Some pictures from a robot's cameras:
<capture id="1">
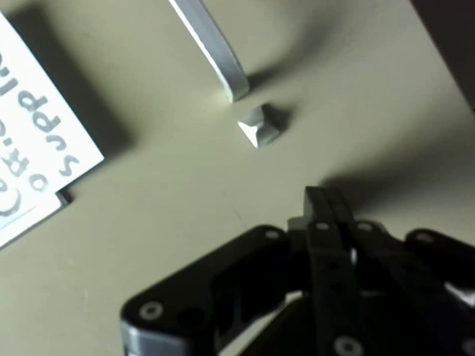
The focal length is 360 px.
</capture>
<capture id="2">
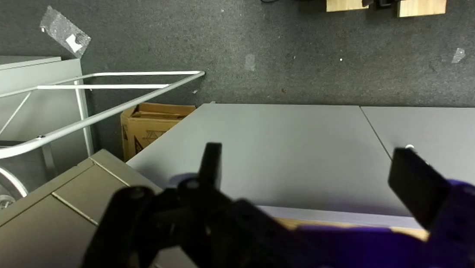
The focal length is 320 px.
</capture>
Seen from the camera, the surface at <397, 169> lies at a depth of 15.5 cm.
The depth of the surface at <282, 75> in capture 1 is 17.5 cm.
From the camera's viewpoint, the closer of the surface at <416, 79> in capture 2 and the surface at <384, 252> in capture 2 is the surface at <384, 252> in capture 2.
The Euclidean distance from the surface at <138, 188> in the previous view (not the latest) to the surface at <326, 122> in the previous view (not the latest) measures 9.7 cm.
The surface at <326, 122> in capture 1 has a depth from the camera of 17.7 cm.
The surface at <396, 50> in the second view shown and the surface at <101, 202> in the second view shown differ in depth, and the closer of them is the surface at <101, 202> in the second view shown.
